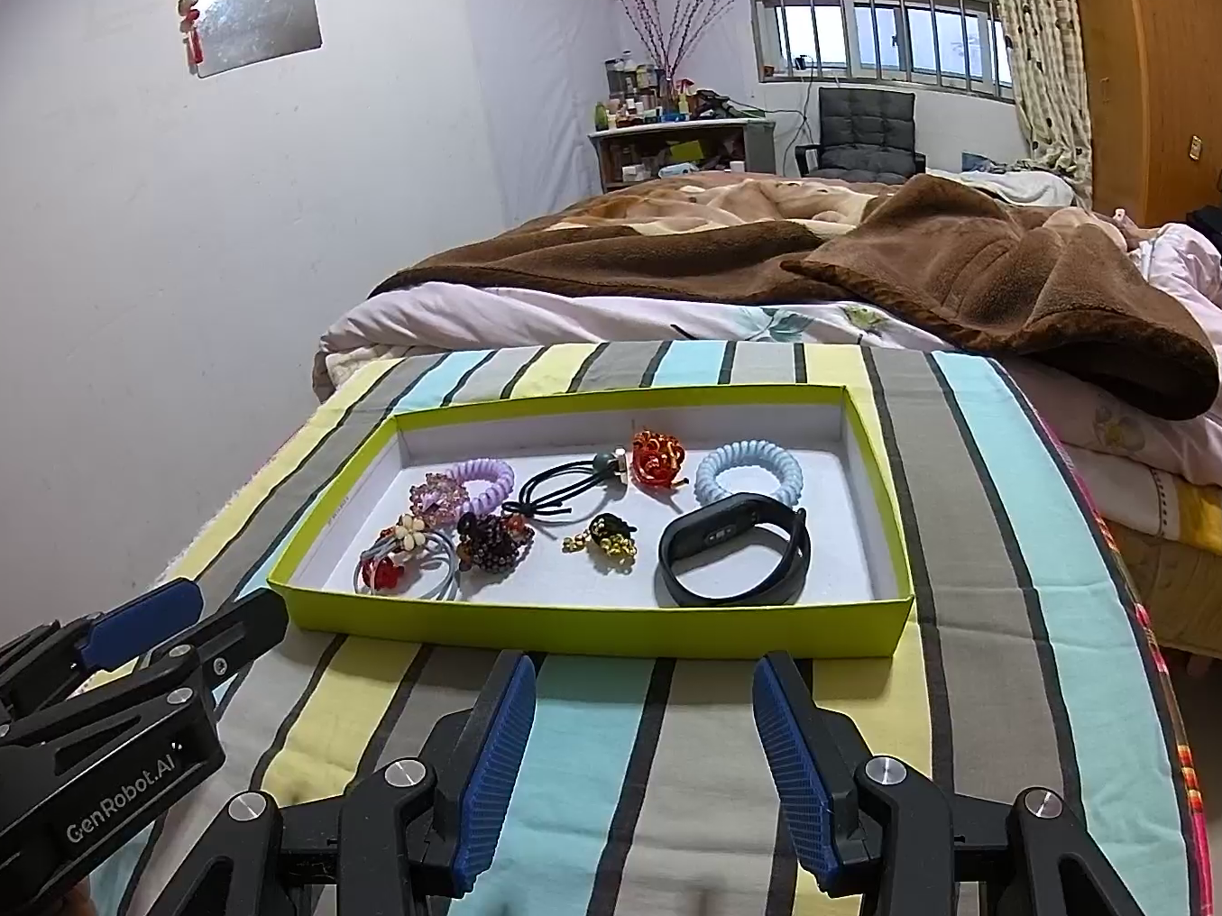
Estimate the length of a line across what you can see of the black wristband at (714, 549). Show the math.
Real size ≈ 6.2 cm
Edge pixels: (658, 552), (810, 546)
Apparent size = sqrt((810 - 658)^2 + (552 - 546)^2) = 152 px
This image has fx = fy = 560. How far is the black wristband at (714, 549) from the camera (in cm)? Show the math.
Depth = focal length * real size / apparent size = 560 * 6.2 / 152 = 22.8 cm
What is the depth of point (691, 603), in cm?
21.1
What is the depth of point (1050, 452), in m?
0.254
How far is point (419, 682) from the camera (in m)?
0.211
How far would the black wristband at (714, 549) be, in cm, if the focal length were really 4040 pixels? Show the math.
Depth = focal length * real size / apparent size = 4040 * 6.2 / 152 = 164.8 cm
